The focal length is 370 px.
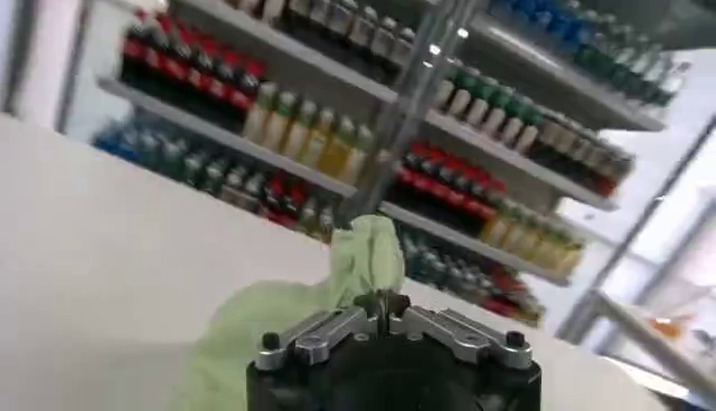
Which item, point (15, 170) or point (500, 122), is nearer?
point (15, 170)

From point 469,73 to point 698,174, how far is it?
1827 millimetres

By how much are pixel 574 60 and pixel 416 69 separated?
0.618m

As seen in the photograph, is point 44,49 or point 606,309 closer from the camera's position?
point 606,309

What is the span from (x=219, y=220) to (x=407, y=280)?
1.068 feet

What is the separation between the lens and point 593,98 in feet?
4.564

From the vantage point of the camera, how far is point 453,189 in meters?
1.402

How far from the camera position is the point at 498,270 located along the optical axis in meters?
1.650

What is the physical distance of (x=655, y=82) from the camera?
1374mm

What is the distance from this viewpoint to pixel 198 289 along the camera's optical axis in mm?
384

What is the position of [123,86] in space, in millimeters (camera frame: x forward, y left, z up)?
(1156, 743, 392)

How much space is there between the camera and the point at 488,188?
1423 millimetres

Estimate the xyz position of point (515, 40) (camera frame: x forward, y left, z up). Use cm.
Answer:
(129.7, -55.2, 60.2)

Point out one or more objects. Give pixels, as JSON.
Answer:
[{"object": "green cloth", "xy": [360, 263]}]

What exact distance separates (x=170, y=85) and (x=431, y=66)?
33.41 inches

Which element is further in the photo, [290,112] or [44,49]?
[44,49]

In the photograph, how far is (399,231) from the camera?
1.559m

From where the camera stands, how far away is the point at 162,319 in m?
0.328
